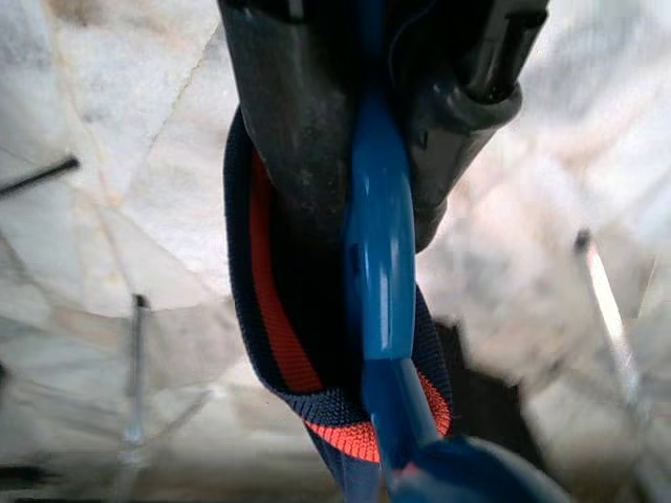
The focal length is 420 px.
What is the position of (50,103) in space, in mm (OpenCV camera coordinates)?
(-548, -294, 796)

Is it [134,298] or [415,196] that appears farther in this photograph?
[134,298]

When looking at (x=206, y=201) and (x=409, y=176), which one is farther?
(x=206, y=201)

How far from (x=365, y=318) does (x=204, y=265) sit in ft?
3.329

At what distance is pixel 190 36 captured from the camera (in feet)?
2.335

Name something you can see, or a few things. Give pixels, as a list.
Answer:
- blue hanger (380, 271)

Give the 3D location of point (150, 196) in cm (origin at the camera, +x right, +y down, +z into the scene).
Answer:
(-40.6, -13.1, 91.2)

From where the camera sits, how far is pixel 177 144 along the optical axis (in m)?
0.837

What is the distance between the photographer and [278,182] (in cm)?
7.2

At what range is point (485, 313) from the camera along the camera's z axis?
1.094 metres

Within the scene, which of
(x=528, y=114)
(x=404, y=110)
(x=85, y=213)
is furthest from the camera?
(x=85, y=213)

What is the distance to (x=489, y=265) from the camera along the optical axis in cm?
99.4

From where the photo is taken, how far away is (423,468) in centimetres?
6.4

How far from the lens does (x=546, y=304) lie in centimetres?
106.2

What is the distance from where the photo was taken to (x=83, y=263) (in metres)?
1.052

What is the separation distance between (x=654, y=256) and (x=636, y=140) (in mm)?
315

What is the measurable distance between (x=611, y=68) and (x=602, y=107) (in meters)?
0.068

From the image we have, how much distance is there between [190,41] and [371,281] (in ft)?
2.601
